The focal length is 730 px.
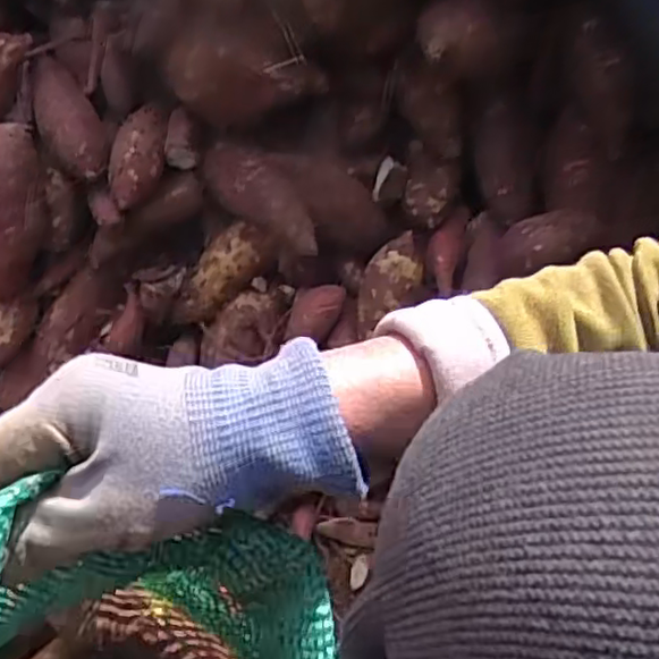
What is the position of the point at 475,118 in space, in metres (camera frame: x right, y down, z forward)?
(0.113, -0.166, 0.594)

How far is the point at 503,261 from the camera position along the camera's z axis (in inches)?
21.66

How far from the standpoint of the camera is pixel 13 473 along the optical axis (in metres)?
0.250

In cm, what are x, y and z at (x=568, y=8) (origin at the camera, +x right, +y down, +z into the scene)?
(16.8, -22.8, 54.3)

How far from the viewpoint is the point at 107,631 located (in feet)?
1.226

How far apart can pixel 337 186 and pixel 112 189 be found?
0.179 meters

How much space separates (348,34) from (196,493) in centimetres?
44.8

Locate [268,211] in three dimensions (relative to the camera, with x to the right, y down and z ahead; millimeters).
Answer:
(-48, -91, 563)

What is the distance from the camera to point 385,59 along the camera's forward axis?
23.20 inches

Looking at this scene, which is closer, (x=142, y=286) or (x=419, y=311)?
(x=419, y=311)

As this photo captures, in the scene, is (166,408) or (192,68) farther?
(192,68)

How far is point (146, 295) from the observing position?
61.8cm

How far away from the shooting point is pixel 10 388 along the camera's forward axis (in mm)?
605

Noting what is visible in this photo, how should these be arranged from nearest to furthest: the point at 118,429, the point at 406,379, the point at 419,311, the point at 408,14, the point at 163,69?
the point at 118,429 < the point at 406,379 < the point at 419,311 < the point at 408,14 < the point at 163,69

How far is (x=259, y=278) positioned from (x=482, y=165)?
0.661 feet

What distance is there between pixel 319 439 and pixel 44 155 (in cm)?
41.3

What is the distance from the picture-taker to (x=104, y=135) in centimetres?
57.6

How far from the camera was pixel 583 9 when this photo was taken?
0.546 metres

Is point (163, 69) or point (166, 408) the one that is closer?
point (166, 408)

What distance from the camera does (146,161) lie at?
567 mm

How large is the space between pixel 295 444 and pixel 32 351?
1.346 feet

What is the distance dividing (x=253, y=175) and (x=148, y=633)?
34.9 cm

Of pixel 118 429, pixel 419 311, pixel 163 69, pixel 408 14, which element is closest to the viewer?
pixel 118 429
